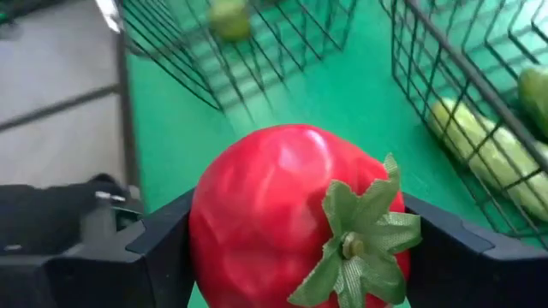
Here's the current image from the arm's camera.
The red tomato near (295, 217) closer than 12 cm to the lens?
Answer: yep
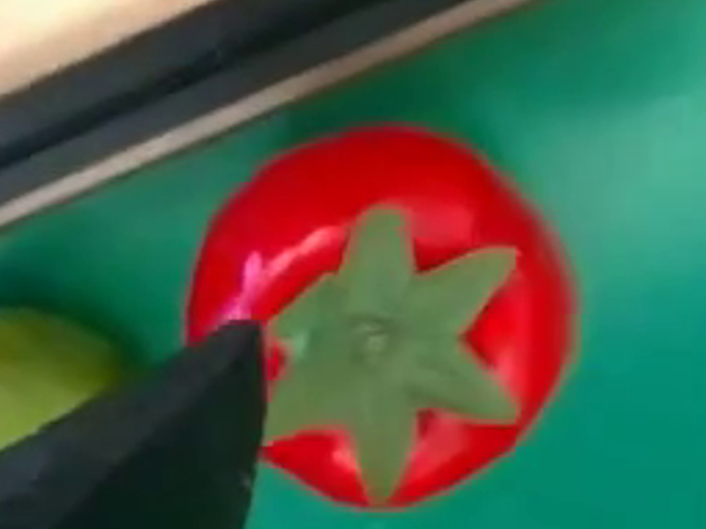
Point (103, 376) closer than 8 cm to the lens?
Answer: nope
